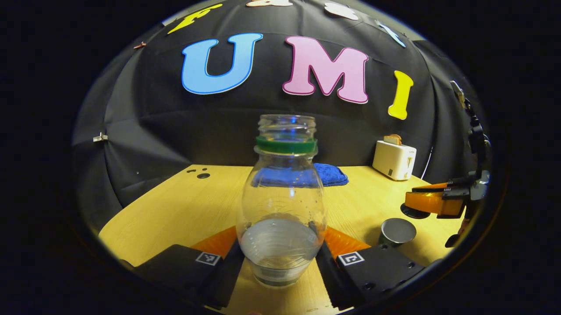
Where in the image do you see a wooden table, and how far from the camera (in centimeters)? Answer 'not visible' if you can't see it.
[175, 205], 26.0 cm
